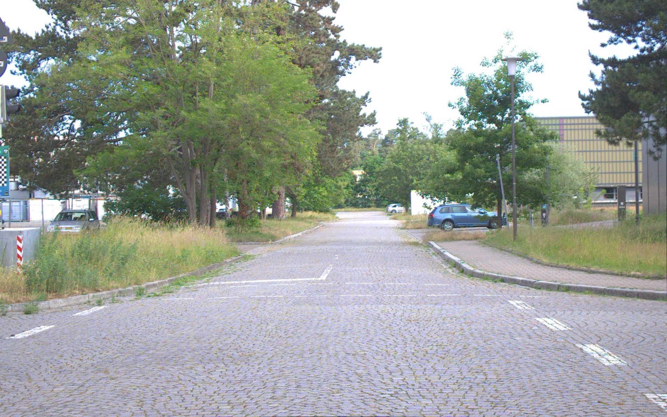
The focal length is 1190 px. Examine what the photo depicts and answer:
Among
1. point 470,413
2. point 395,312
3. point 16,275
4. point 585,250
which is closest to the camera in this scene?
point 470,413

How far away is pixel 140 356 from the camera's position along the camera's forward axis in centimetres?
1177

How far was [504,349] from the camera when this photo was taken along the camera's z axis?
11732 mm

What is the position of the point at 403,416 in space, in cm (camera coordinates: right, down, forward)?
(50, 145, 820)

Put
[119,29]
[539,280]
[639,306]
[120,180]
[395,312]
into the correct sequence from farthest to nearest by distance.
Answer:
[120,180] → [119,29] → [539,280] → [639,306] → [395,312]

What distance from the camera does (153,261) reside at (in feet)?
78.1

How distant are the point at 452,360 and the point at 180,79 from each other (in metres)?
39.9

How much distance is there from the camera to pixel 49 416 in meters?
8.55

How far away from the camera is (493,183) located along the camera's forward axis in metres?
44.5

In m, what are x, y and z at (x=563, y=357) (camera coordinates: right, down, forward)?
(2.17, 1.42, 11.12)

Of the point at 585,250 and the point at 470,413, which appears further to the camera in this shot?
the point at 585,250

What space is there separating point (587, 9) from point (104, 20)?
2192 centimetres

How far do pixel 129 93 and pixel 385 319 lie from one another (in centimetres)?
3903

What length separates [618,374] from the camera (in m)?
9.97

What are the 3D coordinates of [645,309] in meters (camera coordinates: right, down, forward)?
(4.40, 1.46, 16.68)

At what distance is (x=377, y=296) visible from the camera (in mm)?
19051

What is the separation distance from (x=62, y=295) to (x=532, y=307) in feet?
23.4

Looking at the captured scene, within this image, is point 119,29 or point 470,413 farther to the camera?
point 119,29

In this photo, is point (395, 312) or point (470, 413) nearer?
point (470, 413)

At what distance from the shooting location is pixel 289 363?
1098 cm

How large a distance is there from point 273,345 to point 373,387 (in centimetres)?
311

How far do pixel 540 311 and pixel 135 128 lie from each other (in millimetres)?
44495

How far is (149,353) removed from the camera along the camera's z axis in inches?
470
